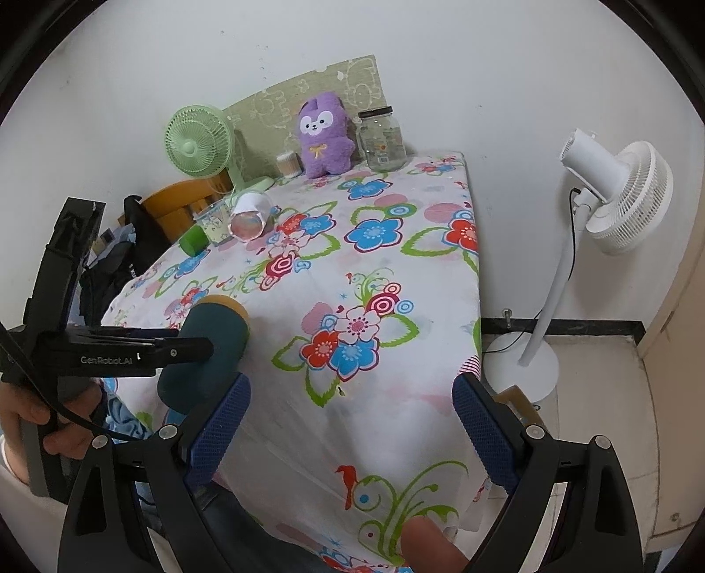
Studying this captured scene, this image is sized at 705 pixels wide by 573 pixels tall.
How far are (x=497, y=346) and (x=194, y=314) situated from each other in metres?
1.000

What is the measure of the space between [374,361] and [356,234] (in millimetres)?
205

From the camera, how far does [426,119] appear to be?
1.765ft

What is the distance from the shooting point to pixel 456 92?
0.463 meters

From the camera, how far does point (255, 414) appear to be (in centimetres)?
19.8

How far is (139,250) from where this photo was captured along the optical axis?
91.4 centimetres

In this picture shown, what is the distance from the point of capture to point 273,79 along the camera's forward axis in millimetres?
539

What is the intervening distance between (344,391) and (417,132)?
63.8cm

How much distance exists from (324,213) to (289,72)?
0.481 m

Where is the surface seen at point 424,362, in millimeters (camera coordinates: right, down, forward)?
(55, 47, 195)

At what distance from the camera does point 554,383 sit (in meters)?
0.733

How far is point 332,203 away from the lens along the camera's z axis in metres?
0.467

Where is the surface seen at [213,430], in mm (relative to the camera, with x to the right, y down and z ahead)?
(-46, 43, 74)

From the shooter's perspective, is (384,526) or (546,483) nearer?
(546,483)

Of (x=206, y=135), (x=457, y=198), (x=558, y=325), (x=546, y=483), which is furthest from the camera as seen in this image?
(x=558, y=325)

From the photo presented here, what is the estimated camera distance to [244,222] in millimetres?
429

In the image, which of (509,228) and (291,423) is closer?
(291,423)

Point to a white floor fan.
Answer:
(613, 194)
